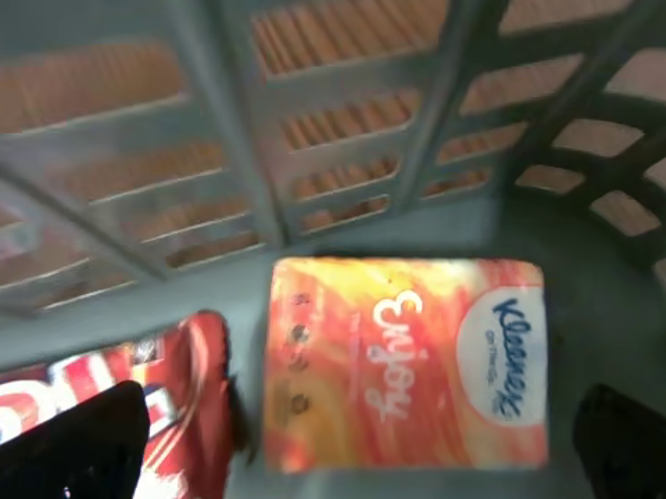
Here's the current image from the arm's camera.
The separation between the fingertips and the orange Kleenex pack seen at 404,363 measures 2.9 centimeters.
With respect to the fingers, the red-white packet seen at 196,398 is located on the left.
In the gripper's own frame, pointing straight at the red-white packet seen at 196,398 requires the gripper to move down.
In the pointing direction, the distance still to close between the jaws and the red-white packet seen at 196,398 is 2.4 centimeters.
